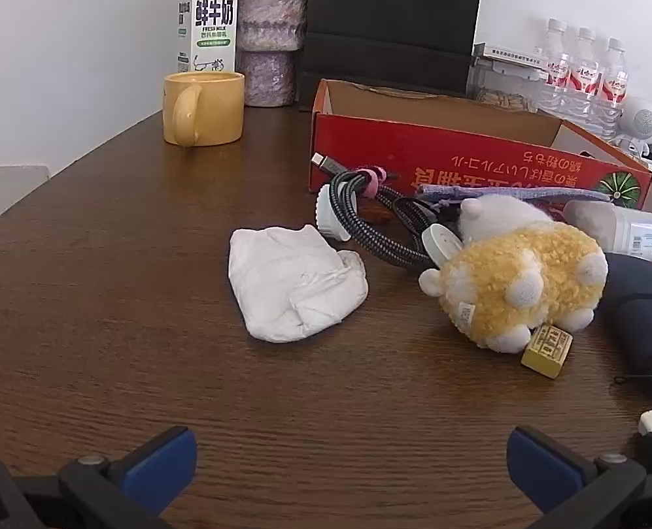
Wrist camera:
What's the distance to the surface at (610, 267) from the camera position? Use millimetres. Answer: 299 mm
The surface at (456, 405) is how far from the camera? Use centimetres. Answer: 21.1 cm
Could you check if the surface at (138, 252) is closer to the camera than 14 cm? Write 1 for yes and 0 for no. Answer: 0
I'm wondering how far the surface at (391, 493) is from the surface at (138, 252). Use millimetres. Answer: 231 mm
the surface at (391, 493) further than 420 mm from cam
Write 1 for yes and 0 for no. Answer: 0
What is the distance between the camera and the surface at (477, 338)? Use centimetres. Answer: 23.9 cm
